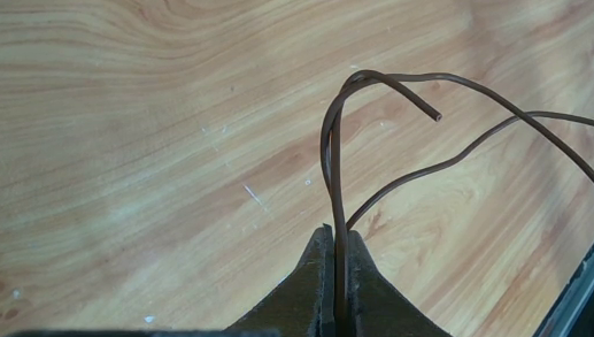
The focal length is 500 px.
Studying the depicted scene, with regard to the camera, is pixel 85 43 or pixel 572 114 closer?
pixel 85 43

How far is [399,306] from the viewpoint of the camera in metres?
0.09

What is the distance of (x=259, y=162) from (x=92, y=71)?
0.09 metres

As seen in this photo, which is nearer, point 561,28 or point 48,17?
point 48,17

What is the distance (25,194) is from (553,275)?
463 millimetres

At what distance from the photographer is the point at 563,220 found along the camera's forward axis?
483mm

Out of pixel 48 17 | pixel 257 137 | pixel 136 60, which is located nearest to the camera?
pixel 48 17

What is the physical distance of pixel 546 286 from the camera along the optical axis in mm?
460

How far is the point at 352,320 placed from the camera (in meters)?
0.08

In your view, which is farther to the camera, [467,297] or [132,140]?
[467,297]

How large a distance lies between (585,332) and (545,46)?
1.013 ft

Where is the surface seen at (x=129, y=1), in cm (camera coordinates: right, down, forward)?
(-6.7, -6.7, 20.8)

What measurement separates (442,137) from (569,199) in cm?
23.8

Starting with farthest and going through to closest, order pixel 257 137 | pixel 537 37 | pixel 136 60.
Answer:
pixel 537 37 > pixel 257 137 > pixel 136 60

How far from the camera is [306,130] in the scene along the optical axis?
26.7 centimetres

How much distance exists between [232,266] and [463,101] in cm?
22.1

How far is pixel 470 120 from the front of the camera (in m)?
0.37

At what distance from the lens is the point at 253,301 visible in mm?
246

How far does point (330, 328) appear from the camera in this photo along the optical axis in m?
0.08

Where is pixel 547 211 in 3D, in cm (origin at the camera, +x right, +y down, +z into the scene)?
(24.2, 4.1, 45.8)

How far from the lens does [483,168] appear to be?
0.38m

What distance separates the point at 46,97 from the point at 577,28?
1.686 ft

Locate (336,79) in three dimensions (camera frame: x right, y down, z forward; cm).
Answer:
(2.3, -5.0, 28.1)
